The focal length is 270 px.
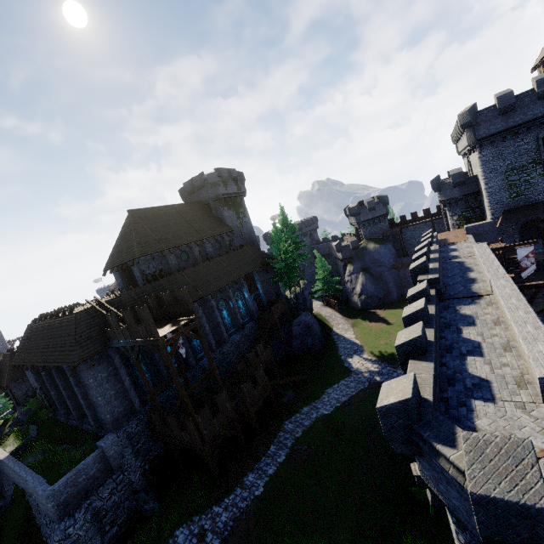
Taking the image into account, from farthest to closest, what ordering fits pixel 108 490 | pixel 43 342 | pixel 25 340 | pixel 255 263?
pixel 255 263 → pixel 25 340 → pixel 43 342 → pixel 108 490

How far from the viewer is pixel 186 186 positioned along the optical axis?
39.8 metres

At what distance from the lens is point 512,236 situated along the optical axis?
31.5 meters

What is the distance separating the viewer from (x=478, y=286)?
62.5 feet

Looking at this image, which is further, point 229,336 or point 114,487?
point 229,336

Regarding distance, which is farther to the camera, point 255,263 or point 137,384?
point 255,263

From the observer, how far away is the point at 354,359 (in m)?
33.4

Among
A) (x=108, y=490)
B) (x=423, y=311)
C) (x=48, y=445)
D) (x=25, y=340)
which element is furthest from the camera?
(x=25, y=340)

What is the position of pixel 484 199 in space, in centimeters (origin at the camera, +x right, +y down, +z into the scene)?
(2597, -890, 3331)

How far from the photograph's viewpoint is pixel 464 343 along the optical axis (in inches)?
531

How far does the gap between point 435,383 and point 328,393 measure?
19.0 meters

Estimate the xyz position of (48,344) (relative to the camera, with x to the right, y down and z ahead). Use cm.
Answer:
(-1867, 606, 2267)

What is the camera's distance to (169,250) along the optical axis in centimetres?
2997

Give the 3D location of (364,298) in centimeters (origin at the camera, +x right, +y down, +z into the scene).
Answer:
(1600, 465, 4719)

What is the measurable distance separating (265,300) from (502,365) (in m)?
28.2

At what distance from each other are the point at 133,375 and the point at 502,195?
42.1 meters

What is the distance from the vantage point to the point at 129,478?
19062 mm

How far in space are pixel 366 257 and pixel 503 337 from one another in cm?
3706

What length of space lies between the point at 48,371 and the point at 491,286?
32.7 metres

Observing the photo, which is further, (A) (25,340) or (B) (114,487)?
(A) (25,340)

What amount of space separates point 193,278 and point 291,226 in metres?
18.4

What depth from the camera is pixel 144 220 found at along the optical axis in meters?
30.9

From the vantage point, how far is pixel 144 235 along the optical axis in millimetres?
29312
